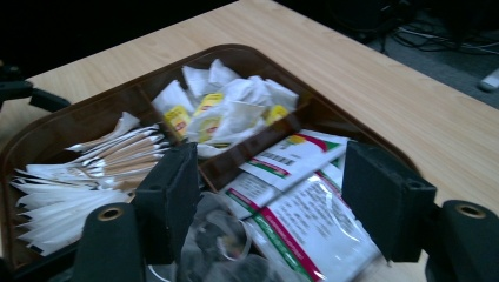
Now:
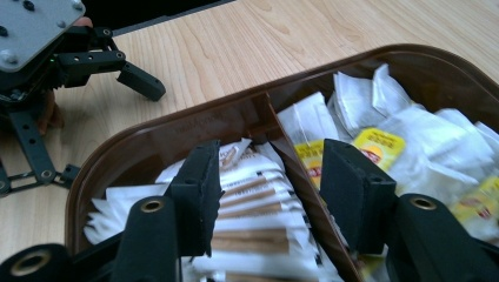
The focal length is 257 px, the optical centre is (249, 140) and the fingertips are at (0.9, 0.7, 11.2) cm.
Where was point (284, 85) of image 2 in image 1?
[149, 78]
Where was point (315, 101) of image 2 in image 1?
[173, 85]
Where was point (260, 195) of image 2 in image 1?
[141, 143]
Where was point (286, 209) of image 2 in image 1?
[158, 146]
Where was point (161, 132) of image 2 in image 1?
[63, 121]
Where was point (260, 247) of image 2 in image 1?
[140, 165]
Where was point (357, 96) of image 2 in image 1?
[200, 78]
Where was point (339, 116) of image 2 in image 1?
[191, 92]
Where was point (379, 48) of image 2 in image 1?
[209, 49]
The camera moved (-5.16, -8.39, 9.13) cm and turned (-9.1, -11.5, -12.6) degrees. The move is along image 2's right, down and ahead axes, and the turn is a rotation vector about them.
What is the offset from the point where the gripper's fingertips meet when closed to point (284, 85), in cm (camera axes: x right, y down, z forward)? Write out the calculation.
Same point in image 1: (149, 78)
Lens distortion: small
Corrected for the turn = (149, 78) rotated by (9.1, 11.5, 12.6) degrees = (221, 22)
Parallax in x = 221 - 284 = -63 px
Pixels from centre = 221 - 249 = -28 px
Depth = (focal length · move right - pixels from centre · move ahead) / parallax = (257 · (-5.16) - (-28) · 9.13) / (-63) = (-1326.12 - (-255.64)) / (-63) = -1070.48 / (-63) = 17.0 cm
Right of the camera = (x - centre x) · depth / focal length = (284 - 249) · 17.0 / 257 = 2.3 cm
Down from the camera = (y - centre y) · depth / focal length = (85 - 140) · 17.0 / 257 = -3.6 cm
Offset = (right, down, depth) - fingertips = (2.3, -3.6, 17.0) - (0.9, 0.7, 11.2) = (1.4, -4.3, 5.8) cm
Would the fingertips close on that exact spot? no
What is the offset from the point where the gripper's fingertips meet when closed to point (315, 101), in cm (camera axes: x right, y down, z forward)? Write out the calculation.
Same point in image 1: (173, 85)
Lens distortion: small
Corrected for the turn = (173, 85) rotated by (9.1, 11.5, 12.6) degrees = (242, 33)
Parallax in x = 242 - 315 = -73 px
Pixels from centre = 242 - 249 = -7 px
Depth = (focal length · move right - pixels from centre · move ahead) / parallax = (257 · (-5.16) - (-7) · 9.13) / (-73) = (-1326.12 - (-63.91)) / (-73) = -1262.21 / (-73) = 17.3 cm
Right of the camera = (x - centre x) · depth / focal length = (315 - 249) · 17.3 / 257 = 4.4 cm
Down from the camera = (y - centre y) · depth / focal length = (101 - 140) · 17.3 / 257 = -2.6 cm
Offset = (right, down, depth) - fingertips = (4.4, -2.6, 17.3) - (0.9, 0.7, 11.2) = (3.5, -3.3, 6.1) cm
Would the fingertips close on that exact spot? no
